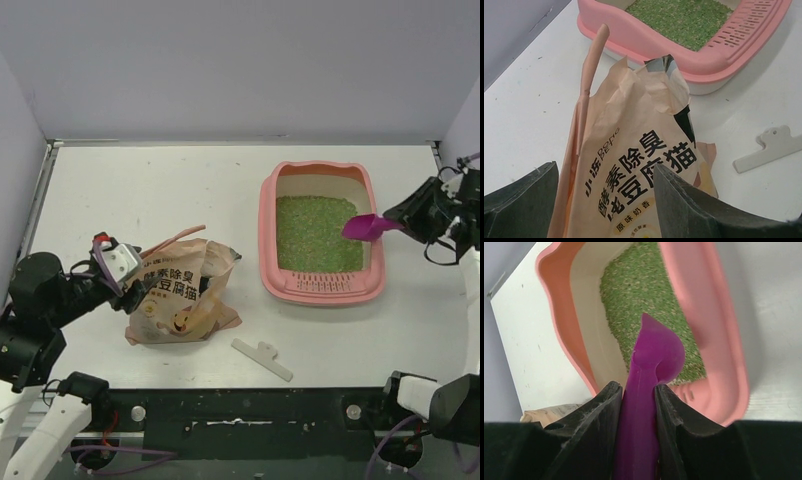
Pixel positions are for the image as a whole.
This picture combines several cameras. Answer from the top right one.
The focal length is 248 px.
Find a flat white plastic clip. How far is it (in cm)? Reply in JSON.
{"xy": [781, 148], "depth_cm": 38.0}
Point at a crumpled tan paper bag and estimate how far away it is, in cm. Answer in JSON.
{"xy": [637, 131], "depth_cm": 21.8}
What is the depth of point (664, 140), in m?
0.225
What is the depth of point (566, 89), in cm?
56.3
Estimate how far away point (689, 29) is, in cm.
53.4
